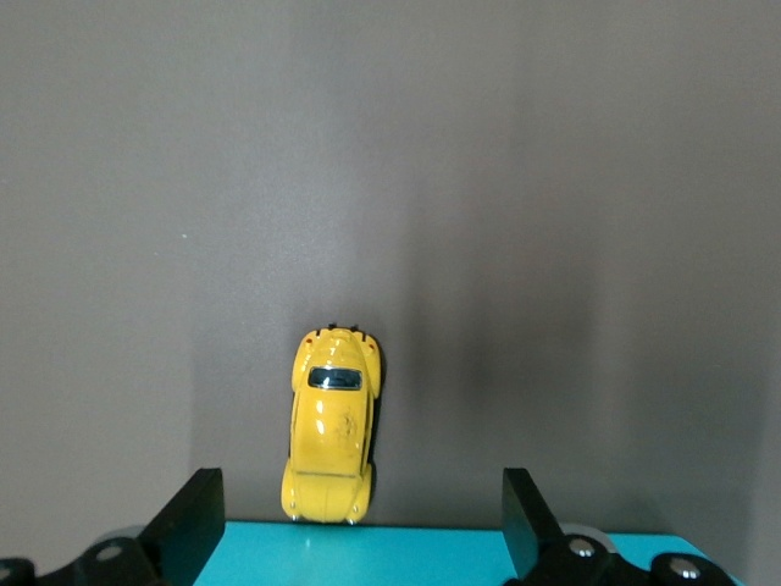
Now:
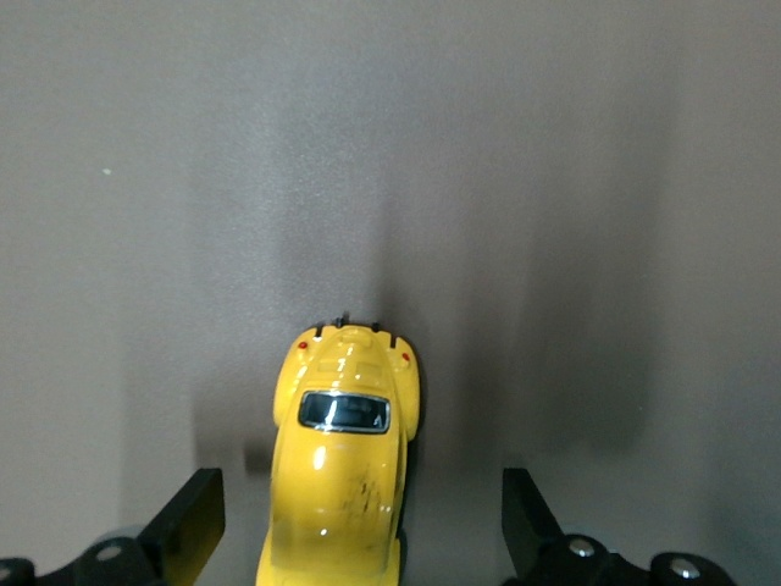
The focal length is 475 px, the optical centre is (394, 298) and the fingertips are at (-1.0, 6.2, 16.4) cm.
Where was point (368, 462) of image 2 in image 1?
[349, 406]
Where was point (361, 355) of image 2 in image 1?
[344, 346]
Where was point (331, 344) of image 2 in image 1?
[326, 340]
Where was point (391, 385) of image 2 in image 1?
[362, 363]
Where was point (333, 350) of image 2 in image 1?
[327, 343]
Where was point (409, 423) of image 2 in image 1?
[374, 386]
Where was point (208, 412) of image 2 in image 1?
[249, 384]
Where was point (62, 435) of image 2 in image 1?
[153, 403]
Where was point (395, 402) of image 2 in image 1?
[365, 373]
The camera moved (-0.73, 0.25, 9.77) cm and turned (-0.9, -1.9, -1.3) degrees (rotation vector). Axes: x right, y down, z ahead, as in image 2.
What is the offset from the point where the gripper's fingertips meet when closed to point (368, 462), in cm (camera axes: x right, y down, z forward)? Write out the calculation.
In image 1: (349, 406)
Lens distortion: small
Corrected for the turn = (349, 406) rotated by (0.9, 1.9, 1.3) degrees = (363, 397)
Disparity in y = 397 - 462 = -65 px
Pixels from centre = 397 - 298 = 99 px
Depth = (focal length * move down - pixels from centre * move ahead) / disparity = (475 * 0.25 - 99 * 9.77) / (-65) = (118.75 - 967.23) / (-65) = -848.48 / (-65) = 13.1 cm
Right of the camera = (x - centre x) * depth / focal length = (368 - 394) * 13.1 / 475 = -0.7 cm
Down from the camera = (y - centre y) * depth / focal length = (462 - 298) * 13.1 / 475 = 4.5 cm
From the fingertips = (right, down, depth) - fingertips = (-0.7, 4.5, 13.1) - (-1.0, 6.2, 16.4) = (0.3, -1.7, -3.3) cm
Between the fingers? no
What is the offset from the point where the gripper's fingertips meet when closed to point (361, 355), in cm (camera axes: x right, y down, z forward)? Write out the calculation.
In image 1: (344, 346)
Lens distortion: small
Corrected for the turn = (344, 346) rotated by (0.9, 1.9, 1.3) degrees = (359, 337)
Disparity in y = 337 - 355 = -18 px
Pixels from centre = 337 - 298 = 39 px
Depth = (focal length * move down - pixels from centre * move ahead) / disparity = (475 * 0.25 - 39 * 9.77) / (-18) = (118.75 - 381.03) / (-18) = -262.28 / (-18) = 14.6 cm
Right of the camera = (x - centre x) * depth / focal length = (361 - 394) * 14.6 / 475 = -1.0 cm
Down from the camera = (y - centre y) * depth / focal length = (355 - 298) * 14.6 / 475 = 1.8 cm
From the fingertips = (right, down, depth) - fingertips = (-1.0, 1.8, 14.6) - (-1.0, 6.2, 16.4) = (0.0, -4.4, -1.8) cm
Between the fingers? no
